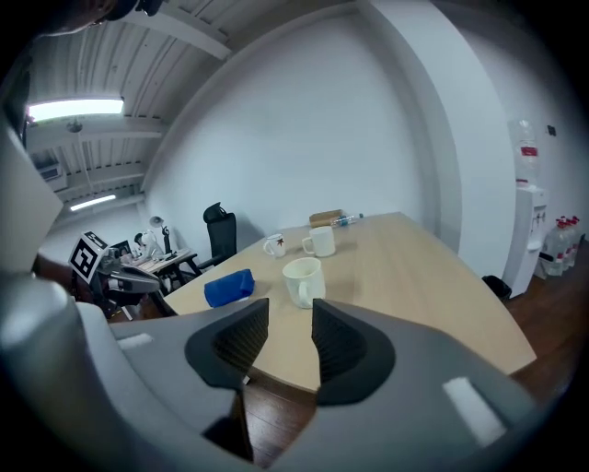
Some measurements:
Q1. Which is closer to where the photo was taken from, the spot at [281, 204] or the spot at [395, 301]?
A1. spot at [395, 301]

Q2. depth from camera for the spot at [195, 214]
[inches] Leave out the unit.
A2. 68.0

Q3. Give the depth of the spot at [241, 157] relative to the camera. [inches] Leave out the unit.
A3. 45.8

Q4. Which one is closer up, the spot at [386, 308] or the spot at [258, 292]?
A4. spot at [386, 308]

